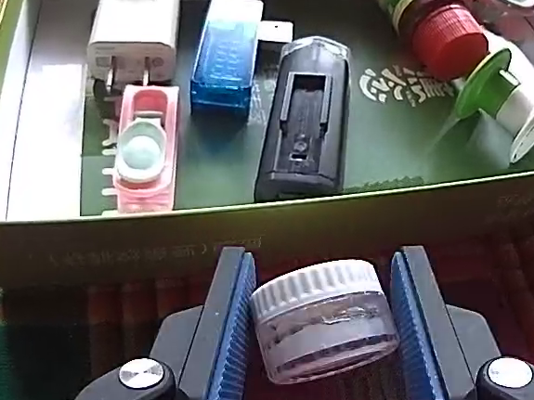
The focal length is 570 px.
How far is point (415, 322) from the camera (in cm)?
9.2
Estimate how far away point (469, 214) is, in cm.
17.1
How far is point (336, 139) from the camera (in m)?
0.180
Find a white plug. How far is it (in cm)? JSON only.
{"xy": [135, 30], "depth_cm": 20.0}
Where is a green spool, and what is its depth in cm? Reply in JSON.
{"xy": [506, 90], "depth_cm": 20.2}
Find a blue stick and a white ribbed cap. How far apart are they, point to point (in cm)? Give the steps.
Blue stick: pixel (227, 58), depth ~ 20.4 cm
White ribbed cap: pixel (317, 284), depth ~ 10.4 cm
Offset in the image plane ~ 6.2 cm
Depth offset = 20.4 - 10.4 = 10.0 cm
Distance = sqrt(offset in the image plane**2 + depth offset**2) = sqrt(6.2**2 + 10.0**2) = 11.8 cm
